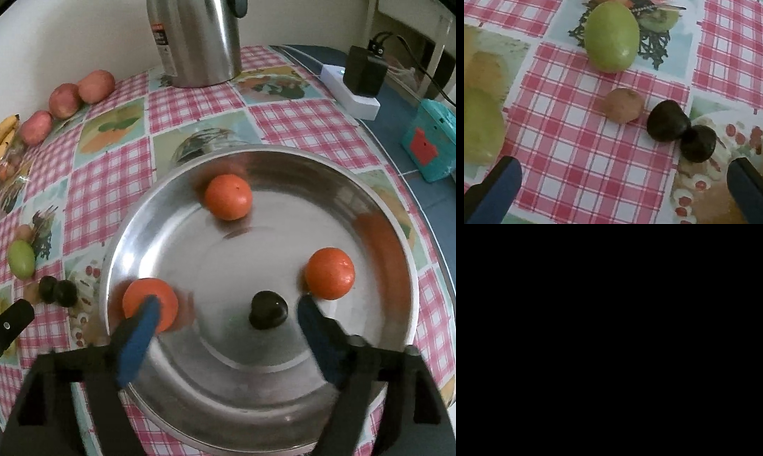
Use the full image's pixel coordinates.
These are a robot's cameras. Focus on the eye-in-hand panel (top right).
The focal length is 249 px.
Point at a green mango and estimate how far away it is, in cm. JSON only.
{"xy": [612, 37], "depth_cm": 15.8}
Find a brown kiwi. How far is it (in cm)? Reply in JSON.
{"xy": [624, 106], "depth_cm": 15.6}
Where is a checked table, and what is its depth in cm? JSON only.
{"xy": [578, 164], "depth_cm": 15.9}
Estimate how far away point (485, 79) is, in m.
0.17
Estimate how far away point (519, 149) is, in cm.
15.8
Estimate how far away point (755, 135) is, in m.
0.18
